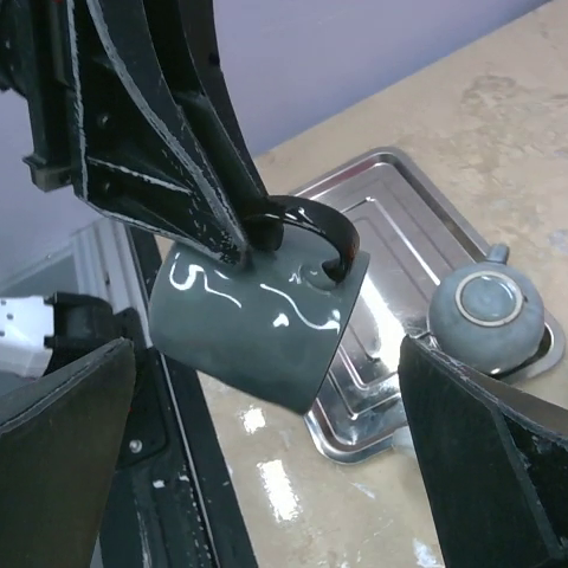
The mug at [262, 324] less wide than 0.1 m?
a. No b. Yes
b.
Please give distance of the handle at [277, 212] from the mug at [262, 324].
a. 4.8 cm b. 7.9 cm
a.
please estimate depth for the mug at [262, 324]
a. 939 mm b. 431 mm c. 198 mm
c.
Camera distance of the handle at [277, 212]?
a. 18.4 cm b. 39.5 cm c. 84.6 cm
a.
